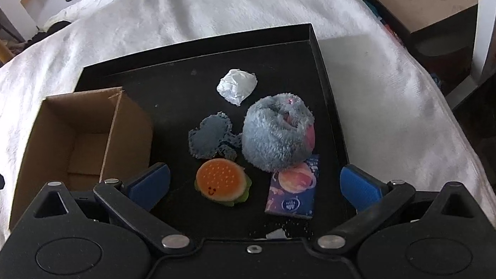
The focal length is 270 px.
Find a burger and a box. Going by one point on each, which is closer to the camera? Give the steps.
Burger: pixel (222, 181), depth ≈ 25.7 cm
Box: pixel (80, 137), depth ≈ 32.3 cm
Compare the depths: 25.7 < 32.3
Closer to the camera: burger
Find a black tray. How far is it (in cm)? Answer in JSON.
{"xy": [283, 65], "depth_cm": 36.0}
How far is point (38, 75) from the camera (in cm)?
46.2
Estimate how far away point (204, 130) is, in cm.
31.0
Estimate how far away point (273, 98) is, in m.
0.265
